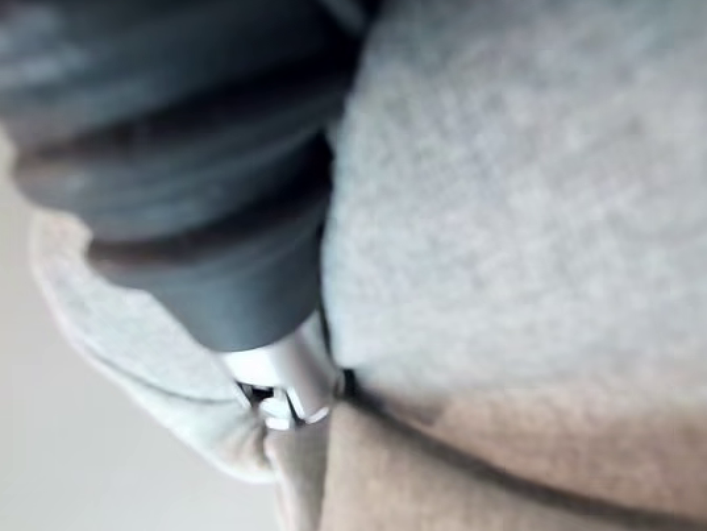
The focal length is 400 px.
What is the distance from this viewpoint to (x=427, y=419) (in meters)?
0.079

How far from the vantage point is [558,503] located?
0.204 ft

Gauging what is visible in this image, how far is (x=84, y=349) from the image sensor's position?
3.46 inches

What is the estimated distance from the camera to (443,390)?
0.249ft

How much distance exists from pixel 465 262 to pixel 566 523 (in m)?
0.043

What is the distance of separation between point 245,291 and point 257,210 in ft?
0.047

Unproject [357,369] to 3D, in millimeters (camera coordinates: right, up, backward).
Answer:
(1, -23, -85)

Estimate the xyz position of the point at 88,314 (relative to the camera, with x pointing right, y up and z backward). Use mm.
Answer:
(-58, -11, -83)

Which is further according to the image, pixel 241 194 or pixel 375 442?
pixel 375 442

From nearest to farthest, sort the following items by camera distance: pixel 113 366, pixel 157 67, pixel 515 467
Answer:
pixel 157 67 → pixel 515 467 → pixel 113 366

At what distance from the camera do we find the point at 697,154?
0.052 m

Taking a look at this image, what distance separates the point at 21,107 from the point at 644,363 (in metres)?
0.090

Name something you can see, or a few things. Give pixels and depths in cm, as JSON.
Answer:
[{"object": "grey fabric", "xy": [548, 202], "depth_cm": 5.9}]

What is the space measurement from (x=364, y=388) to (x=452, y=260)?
3.7 cm

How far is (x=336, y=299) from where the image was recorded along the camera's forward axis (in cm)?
7.8

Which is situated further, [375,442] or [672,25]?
[375,442]

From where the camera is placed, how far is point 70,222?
0.075 meters

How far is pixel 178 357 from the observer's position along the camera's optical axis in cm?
8.9
